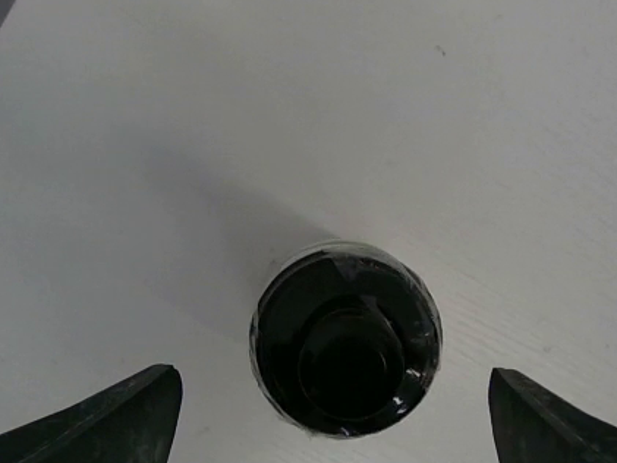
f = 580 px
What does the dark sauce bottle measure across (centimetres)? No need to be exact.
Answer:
6 cm
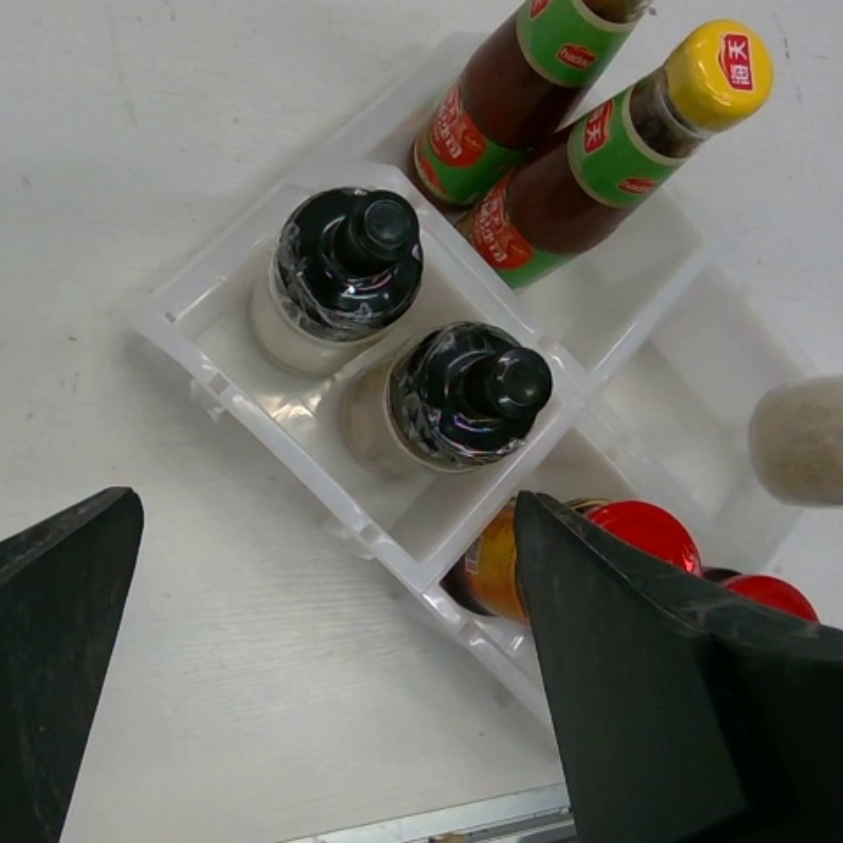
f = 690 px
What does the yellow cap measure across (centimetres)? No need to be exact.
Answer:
3 cm
